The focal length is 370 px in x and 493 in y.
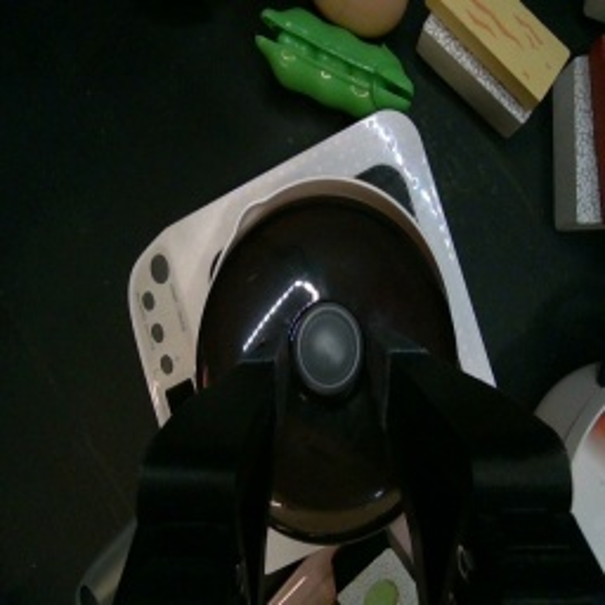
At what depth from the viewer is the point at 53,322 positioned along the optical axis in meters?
0.246

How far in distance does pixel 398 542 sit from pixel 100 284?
0.721 ft

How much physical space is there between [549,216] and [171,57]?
25.3 cm

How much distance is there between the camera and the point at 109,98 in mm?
247

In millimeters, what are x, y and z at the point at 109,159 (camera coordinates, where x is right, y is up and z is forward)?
(-128, 72, 246)

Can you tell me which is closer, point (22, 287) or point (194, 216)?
point (194, 216)

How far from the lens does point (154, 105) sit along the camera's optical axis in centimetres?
24.4

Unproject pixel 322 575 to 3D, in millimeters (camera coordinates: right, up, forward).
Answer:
(12, -124, 224)

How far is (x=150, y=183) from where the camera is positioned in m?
0.243

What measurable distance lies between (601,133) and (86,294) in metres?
0.319

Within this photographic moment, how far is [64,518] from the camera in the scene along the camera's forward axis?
242 mm

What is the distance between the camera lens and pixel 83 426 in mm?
243

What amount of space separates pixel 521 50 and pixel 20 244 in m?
0.324

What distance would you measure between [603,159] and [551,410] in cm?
10.9

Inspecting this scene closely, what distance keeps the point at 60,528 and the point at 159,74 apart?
23.4 centimetres

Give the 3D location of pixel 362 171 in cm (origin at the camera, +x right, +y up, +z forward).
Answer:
(3.3, 5.5, 20.4)

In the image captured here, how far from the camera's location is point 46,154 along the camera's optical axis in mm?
250

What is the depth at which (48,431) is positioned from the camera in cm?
24.5

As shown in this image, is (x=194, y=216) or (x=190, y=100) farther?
(x=190, y=100)

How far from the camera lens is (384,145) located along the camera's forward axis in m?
0.204

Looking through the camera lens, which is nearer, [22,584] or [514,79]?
[514,79]
